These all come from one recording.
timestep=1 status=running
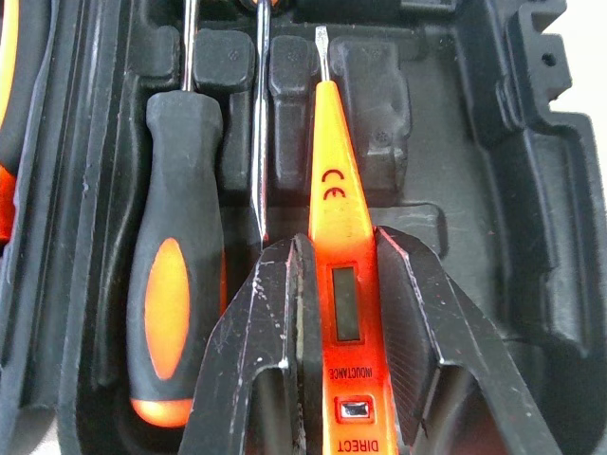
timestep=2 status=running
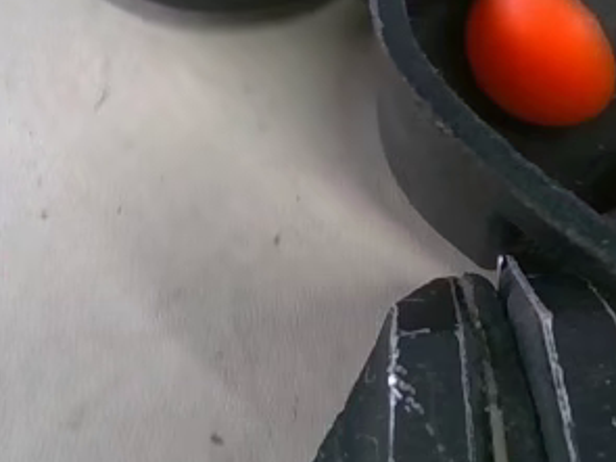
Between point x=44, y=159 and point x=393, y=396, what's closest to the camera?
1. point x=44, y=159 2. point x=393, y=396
2. point x=393, y=396
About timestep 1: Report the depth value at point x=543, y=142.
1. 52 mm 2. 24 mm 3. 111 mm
3. 111 mm
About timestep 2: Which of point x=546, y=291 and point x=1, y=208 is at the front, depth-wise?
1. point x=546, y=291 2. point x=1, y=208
1. point x=546, y=291
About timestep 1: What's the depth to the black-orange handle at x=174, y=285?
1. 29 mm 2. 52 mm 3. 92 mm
3. 92 mm
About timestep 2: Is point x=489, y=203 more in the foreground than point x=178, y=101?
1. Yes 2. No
1. Yes
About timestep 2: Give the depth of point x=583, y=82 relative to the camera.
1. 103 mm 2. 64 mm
1. 103 mm
